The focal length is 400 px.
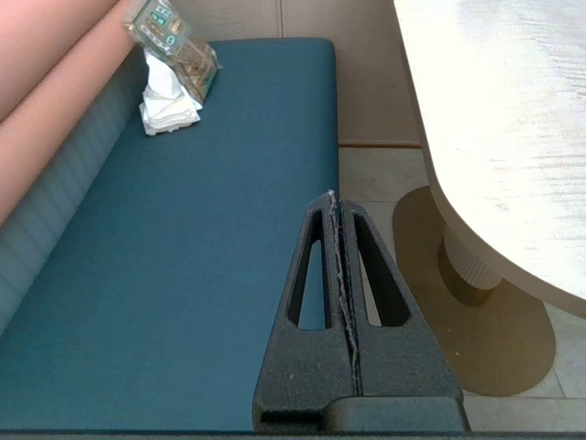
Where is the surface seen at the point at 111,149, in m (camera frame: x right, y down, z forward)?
(-0.439, -0.171, 0.962)

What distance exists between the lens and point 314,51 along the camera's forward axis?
1.273 m

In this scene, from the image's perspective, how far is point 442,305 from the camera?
3.565ft

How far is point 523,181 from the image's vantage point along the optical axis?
362 mm

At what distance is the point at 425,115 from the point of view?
43.8 cm

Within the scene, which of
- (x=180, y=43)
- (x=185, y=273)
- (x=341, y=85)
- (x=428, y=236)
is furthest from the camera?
(x=341, y=85)

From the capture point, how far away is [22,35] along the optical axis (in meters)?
0.651

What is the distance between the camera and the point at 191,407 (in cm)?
54.3

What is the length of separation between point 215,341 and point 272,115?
0.622 metres

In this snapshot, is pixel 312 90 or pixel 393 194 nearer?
pixel 312 90

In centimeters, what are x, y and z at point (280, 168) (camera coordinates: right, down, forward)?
(-2.7, -11.3, 88.0)

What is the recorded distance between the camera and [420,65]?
52.1cm

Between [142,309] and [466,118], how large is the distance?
0.556 meters

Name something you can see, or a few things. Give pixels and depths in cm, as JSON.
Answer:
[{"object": "bench", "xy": [179, 256], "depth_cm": 72.4}]

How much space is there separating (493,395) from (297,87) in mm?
929

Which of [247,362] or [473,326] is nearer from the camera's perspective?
[247,362]

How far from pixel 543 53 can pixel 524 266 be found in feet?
1.295

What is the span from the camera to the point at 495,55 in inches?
21.11
